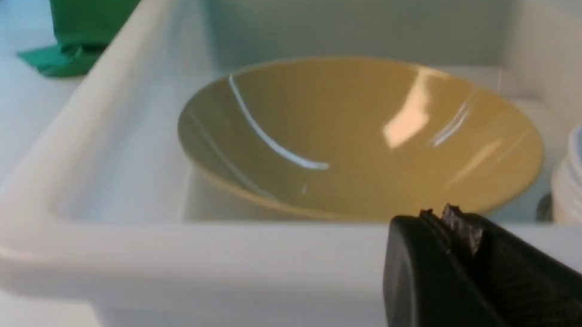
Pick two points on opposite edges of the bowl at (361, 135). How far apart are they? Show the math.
Actual size ≈ 21.1 cm
Edge pixels: (177, 130), (543, 148)
Size in pixels = √((543 - 177)² + (148 - 130)²) = 366 px
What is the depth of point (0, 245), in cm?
15.9
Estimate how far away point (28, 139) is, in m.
0.513
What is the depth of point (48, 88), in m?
0.618
